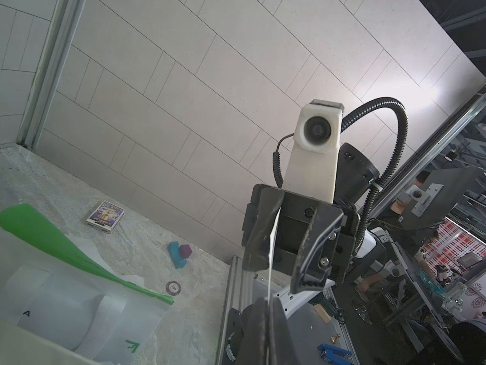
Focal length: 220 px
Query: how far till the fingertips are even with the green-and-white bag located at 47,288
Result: 10.0 cm
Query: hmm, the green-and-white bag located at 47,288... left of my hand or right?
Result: left
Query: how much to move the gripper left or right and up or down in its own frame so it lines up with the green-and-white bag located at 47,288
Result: left by 24.4 cm; down by 12.0 cm
